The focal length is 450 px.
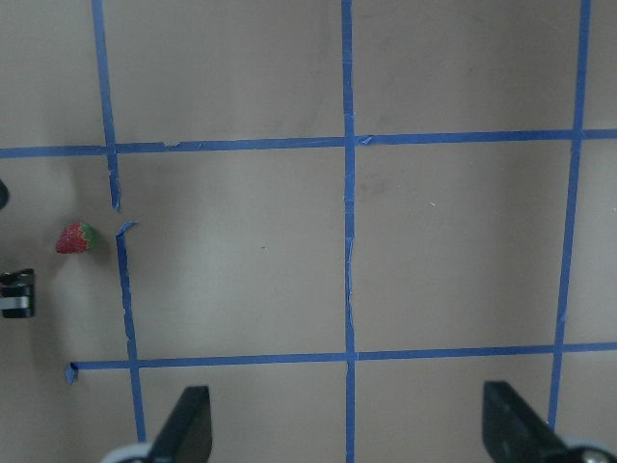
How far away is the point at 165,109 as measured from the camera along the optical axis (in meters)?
0.449

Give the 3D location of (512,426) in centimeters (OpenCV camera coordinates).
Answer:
(5.6, 5.4, 12.5)

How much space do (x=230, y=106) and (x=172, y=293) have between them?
210 millimetres

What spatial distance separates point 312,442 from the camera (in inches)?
20.94

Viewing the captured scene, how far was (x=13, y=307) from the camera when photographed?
0.425 metres

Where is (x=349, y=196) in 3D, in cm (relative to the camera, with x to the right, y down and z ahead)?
(4.2, -3.8, 47.2)

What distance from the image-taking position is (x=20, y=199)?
1.528 ft

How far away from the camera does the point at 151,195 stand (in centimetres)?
46.7

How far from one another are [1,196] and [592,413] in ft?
2.190

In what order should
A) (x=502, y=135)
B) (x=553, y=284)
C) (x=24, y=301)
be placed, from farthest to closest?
(x=553, y=284) → (x=502, y=135) → (x=24, y=301)

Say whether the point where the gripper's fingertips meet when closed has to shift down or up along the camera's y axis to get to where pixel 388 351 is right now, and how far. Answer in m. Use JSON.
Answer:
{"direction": "down", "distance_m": 0.077}

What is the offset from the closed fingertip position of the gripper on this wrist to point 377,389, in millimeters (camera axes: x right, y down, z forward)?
(66, 123, 359)

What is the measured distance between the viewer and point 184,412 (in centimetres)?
12.7

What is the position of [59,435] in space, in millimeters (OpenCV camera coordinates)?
(-295, 239, 525)

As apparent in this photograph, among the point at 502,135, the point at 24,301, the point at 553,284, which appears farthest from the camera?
the point at 553,284

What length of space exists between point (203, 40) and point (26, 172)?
8.97 inches

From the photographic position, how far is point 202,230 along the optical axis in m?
0.476

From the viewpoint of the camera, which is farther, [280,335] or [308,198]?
[280,335]

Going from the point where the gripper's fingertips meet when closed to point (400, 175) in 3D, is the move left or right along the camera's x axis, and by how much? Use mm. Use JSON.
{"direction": "right", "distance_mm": 82}

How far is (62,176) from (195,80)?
6.70 inches

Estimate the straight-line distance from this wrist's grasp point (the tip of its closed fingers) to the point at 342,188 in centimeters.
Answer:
32.7

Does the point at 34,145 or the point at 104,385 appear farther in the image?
the point at 104,385

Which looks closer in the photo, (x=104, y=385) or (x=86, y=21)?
(x=86, y=21)

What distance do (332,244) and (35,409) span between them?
394 mm

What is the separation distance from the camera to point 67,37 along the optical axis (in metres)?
0.433

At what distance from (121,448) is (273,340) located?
22.7 centimetres

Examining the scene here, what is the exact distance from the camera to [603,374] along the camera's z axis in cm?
52.1
